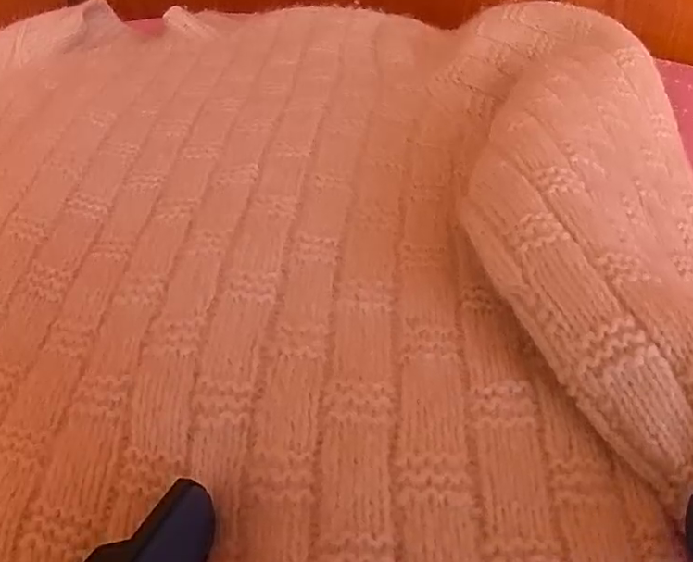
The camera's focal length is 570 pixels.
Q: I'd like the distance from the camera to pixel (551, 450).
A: 4.7 in
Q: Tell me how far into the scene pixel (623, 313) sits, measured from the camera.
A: 4.8 in
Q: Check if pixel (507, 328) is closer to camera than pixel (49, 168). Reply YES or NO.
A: YES
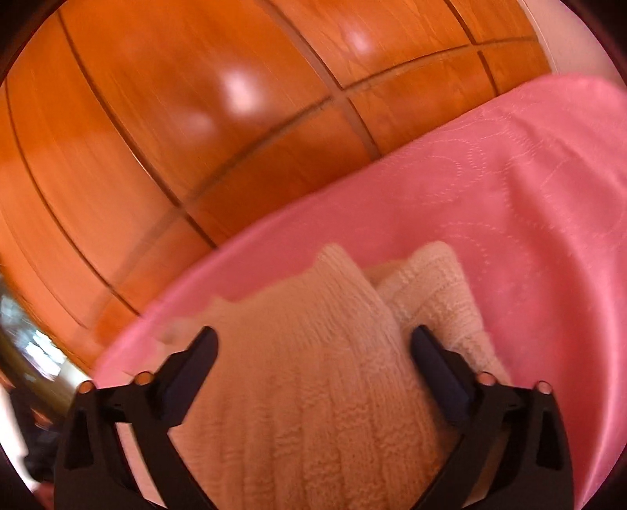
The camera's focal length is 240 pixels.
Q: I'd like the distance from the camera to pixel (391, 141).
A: 17.0 in
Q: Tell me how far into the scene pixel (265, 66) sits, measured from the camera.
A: 13.2 in
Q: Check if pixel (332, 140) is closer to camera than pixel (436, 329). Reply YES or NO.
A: NO
